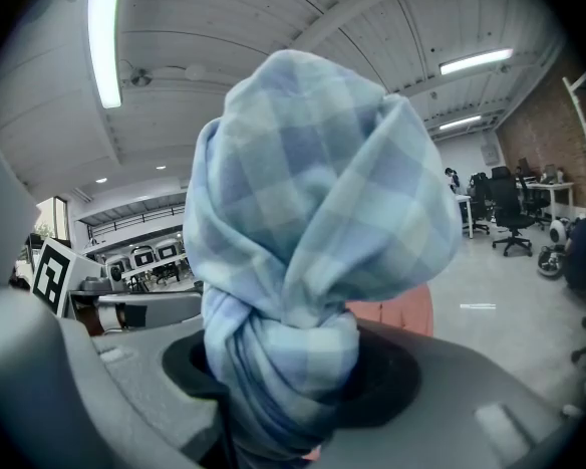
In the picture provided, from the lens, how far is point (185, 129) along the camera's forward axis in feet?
6.357

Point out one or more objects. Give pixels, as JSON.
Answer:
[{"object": "cloth", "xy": [309, 245]}]

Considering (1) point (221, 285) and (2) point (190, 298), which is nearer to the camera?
(1) point (221, 285)

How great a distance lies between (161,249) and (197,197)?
8.083 ft

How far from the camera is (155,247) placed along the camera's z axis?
65.98 inches

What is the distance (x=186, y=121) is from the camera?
70.53 inches

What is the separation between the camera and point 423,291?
0.363 meters

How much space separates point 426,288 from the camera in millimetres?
367

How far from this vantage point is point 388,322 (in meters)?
0.434

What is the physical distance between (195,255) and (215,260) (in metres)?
0.013

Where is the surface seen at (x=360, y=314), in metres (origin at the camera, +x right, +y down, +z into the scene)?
(0.281, 0.329, 0.550)

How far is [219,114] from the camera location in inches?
76.96

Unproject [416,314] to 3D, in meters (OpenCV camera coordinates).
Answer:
(0.364, 0.231, 0.339)

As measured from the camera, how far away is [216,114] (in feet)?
6.332

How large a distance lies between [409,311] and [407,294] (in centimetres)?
5.6

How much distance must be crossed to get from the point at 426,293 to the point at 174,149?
3734 millimetres
